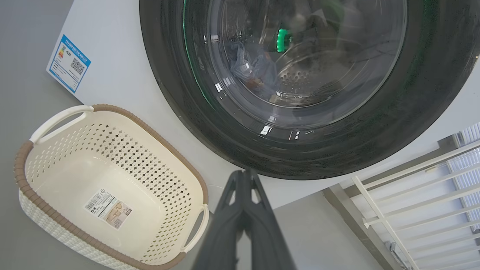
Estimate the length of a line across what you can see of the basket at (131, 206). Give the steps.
Actual size: about 29.0 cm
Edge pixels: (37, 129), (187, 252)
Size in pixels = sqrt((187 - 37)^2 + (252 - 129)^2) = 194 px
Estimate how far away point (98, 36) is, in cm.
36.7
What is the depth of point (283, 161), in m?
0.399
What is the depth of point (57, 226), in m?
0.255
